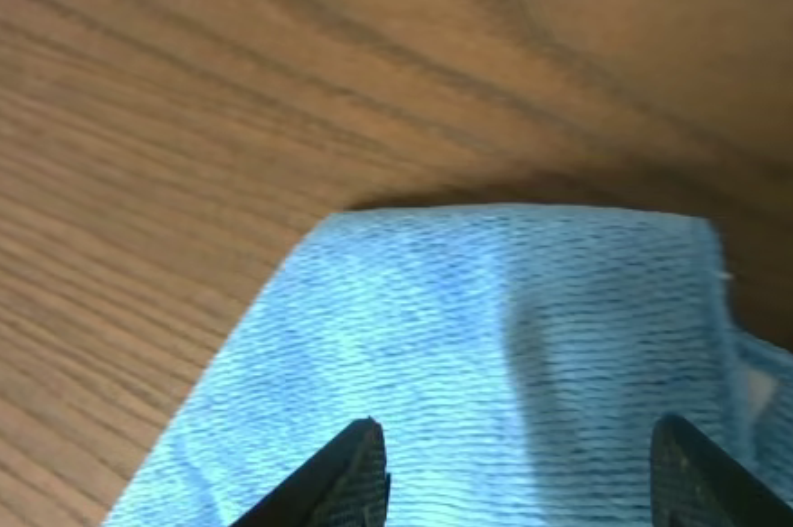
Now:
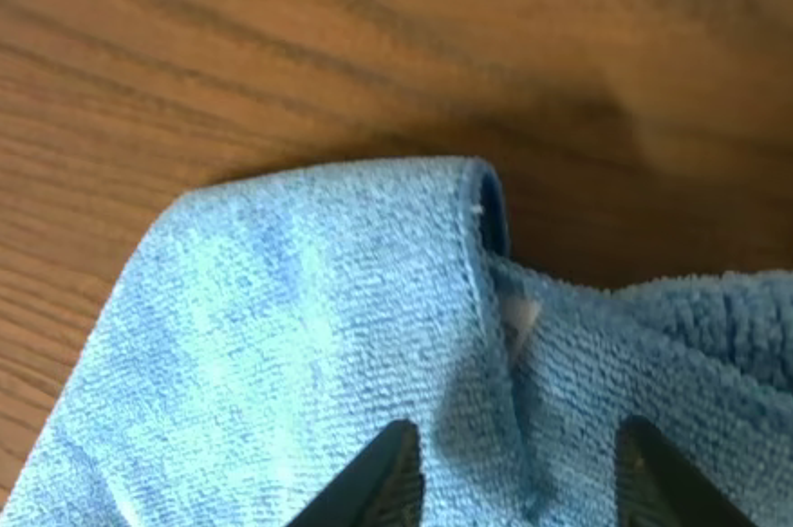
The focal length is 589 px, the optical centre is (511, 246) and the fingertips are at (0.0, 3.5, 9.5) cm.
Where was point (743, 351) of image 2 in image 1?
out of view
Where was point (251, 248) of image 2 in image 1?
[425, 283]
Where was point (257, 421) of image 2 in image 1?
[400, 461]
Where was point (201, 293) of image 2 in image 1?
[354, 322]
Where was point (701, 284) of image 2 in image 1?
out of view
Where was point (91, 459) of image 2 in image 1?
[205, 481]
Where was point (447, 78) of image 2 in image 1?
[622, 123]
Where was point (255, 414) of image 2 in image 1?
[399, 453]
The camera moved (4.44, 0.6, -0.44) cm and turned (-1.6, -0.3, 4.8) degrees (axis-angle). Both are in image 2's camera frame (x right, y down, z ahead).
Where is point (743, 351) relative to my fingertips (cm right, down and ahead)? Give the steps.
Match in image 1: out of view, so can't triangulate
Depth ≈ 9.7 cm
Right of the camera = (x - centre x) * depth / focal length = (743 - 511) * 9.7 / 589 = 3.8 cm
Down from the camera = (y - centre y) * depth / focal length = (351 - 246) * 9.7 / 589 = 1.7 cm
From the fingertips = (right, down, depth) - fingertips = (3.8, 1.7, 9.7) - (0.0, 3.5, 9.5) = (3.8, -1.8, 0.2) cm
Between the fingers? maybe
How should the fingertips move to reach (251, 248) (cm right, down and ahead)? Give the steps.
Match in image 1: (425, 283)
Lens distortion: small
Without the rotation = (425, 283) rotated by (1.6, 0.3, -4.8) degrees = (431, 273)
Parallax in x = 431 - 251 = 180 px
Pixels from centre = 431 - 511 = -80 px
Depth = (focal length * move right - pixels from centre * move ahead) / parallax = (589 * 4.44 - (-80) * (-0.44)) / 180 = (2615.16 - 35.2) / 180 = 2579.96 / 180 = 14.3 cm
Right of the camera = (x - centre x) * depth / focal length = (251 - 511) * 14.3 / 589 = -6.3 cm
Down from the camera = (y - centre y) * depth / focal length = (248 - 246) * 14.3 / 589 = 0.0 cm
From the fingertips = (right, down, depth) - fingertips = (-6.3, 0.0, 14.3) - (0.0, 3.5, 9.5) = (-6.3, -3.5, 4.8) cm
Between the fingers? no
